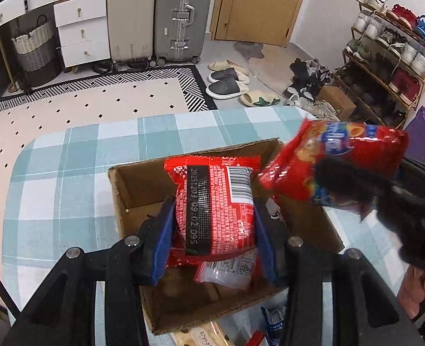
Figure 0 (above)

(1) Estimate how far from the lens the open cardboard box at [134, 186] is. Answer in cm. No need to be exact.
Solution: 26
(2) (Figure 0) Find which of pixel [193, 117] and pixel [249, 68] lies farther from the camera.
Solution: pixel [249, 68]
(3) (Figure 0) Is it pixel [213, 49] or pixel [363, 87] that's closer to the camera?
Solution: pixel [363, 87]
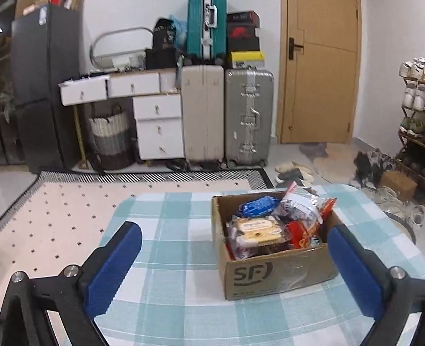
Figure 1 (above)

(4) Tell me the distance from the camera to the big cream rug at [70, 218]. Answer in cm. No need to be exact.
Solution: 143
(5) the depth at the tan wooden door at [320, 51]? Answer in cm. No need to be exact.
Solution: 219
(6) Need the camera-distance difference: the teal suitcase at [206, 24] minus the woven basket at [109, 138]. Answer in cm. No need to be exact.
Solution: -32
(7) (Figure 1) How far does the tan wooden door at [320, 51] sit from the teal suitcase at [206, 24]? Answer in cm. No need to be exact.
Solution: 151
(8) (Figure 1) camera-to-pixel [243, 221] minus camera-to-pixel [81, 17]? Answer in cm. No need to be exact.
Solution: -132
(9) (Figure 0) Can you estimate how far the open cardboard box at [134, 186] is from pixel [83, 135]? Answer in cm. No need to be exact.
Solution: 24
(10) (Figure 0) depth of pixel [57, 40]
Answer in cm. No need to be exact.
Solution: 107
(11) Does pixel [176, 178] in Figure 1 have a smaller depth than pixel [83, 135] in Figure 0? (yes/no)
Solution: No.
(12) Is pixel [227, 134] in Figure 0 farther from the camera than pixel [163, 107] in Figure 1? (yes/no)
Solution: No.
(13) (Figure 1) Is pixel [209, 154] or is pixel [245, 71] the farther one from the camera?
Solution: pixel [209, 154]
